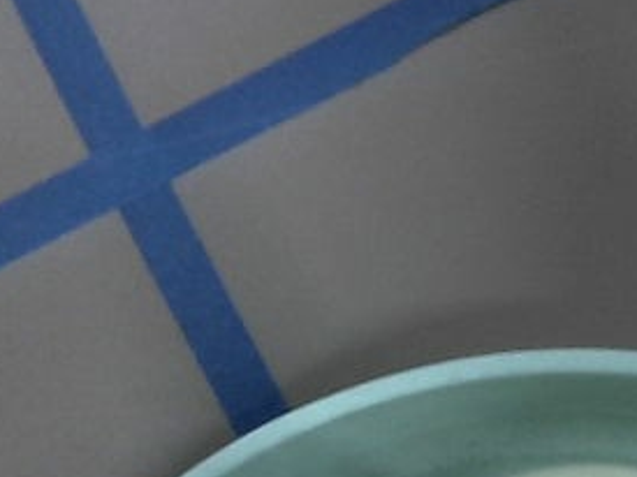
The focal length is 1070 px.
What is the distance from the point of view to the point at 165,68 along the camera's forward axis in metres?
0.19

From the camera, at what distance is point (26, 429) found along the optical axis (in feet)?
0.61

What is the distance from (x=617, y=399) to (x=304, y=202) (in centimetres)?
6.3

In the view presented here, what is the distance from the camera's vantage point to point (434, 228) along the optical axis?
18.0 cm

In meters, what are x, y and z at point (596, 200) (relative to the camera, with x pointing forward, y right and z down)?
(0.176, 0.047, -0.007)

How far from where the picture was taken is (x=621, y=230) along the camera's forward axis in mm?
175

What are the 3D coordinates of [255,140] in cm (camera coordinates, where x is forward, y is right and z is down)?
(18.6, -1.0, -1.7)

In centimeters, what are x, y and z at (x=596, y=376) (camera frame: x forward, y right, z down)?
(15.0, 4.0, 2.0)

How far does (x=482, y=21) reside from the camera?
0.18 metres

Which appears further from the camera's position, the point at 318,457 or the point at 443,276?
the point at 443,276

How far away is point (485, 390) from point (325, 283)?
39mm

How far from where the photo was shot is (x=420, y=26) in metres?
0.18

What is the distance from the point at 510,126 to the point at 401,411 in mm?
54

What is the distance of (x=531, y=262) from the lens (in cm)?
17.7

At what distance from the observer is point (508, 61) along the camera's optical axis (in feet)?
0.59

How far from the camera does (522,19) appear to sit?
0.18 meters

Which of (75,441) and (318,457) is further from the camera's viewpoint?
(75,441)

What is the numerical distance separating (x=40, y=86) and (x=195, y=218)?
35 millimetres

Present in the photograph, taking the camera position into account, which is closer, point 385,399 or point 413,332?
point 385,399
